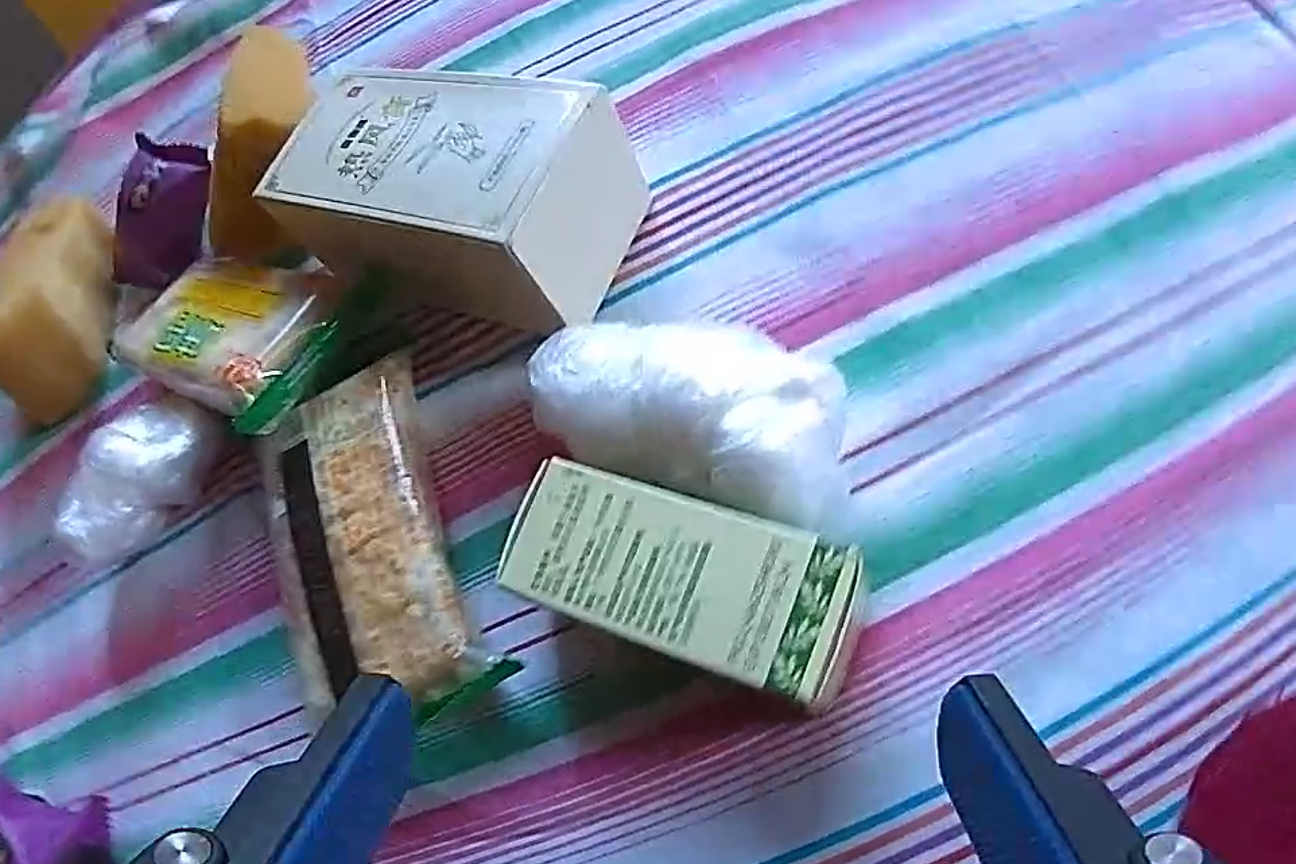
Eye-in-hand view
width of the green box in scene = 1.2 inches
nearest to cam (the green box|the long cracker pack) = The green box
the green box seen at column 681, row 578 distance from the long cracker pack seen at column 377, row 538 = 3.0 inches
